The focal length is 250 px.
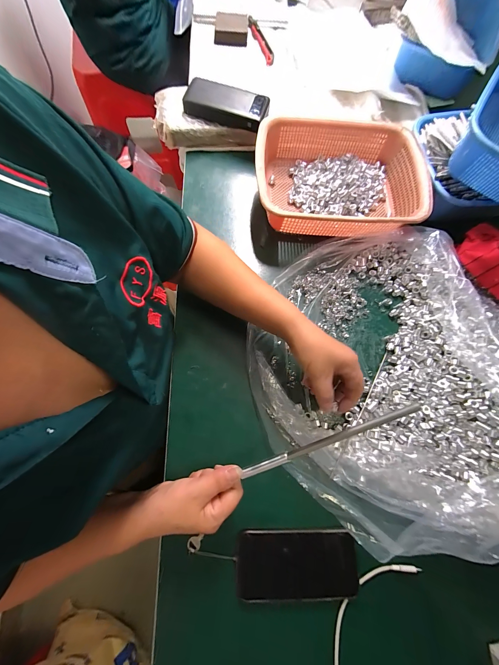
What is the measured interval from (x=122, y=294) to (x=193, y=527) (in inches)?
10.15

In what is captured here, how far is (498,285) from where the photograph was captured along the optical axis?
38.6 centimetres

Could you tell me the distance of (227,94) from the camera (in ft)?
1.52

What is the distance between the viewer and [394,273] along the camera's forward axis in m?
0.45

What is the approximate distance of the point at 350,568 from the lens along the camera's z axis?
0.33 metres

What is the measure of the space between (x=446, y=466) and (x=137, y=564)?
1.19 m

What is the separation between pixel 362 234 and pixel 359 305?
5.13 inches

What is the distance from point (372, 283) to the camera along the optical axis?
17.85 inches

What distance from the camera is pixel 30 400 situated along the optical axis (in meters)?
0.16

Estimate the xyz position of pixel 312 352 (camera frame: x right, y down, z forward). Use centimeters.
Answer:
(7.8, 2.6, 30.7)

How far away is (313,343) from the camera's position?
30.9 cm

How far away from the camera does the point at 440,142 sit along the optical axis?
17.78 inches

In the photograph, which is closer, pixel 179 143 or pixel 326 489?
pixel 326 489

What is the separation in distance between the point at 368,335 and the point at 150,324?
1.163 feet

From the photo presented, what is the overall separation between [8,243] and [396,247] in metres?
0.53

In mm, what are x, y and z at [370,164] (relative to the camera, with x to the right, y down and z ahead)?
(241, -334, 502)

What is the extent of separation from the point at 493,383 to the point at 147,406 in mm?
480

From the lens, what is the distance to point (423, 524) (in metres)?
0.30

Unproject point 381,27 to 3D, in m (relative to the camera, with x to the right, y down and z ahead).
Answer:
(0.334, -0.771, 0.645)

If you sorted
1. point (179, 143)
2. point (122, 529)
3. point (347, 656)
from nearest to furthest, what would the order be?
point (122, 529) → point (347, 656) → point (179, 143)

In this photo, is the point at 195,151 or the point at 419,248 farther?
the point at 195,151

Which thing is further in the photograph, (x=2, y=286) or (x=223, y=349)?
(x=223, y=349)

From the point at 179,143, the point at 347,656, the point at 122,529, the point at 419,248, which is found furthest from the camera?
the point at 179,143
